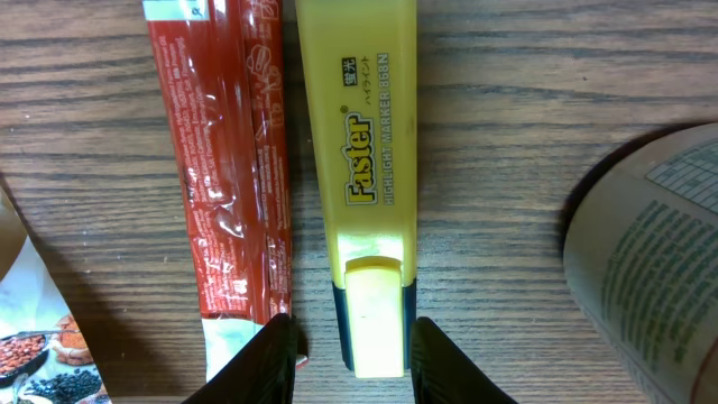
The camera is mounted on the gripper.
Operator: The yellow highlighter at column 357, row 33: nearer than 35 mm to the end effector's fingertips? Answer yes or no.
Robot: no
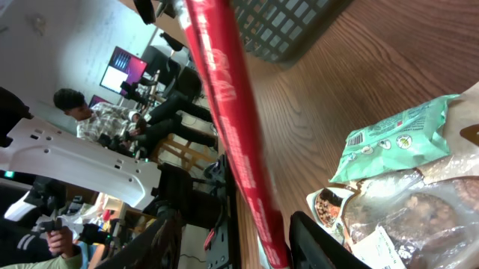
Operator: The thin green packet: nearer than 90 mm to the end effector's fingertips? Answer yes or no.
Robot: no
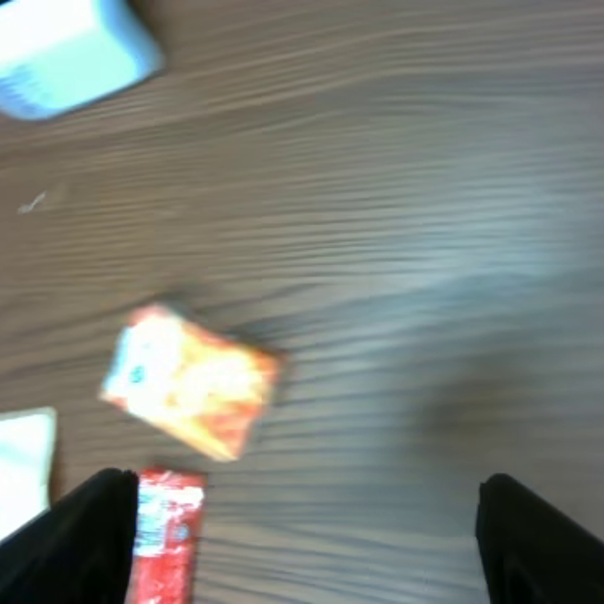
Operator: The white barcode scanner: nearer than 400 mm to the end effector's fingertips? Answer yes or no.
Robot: yes
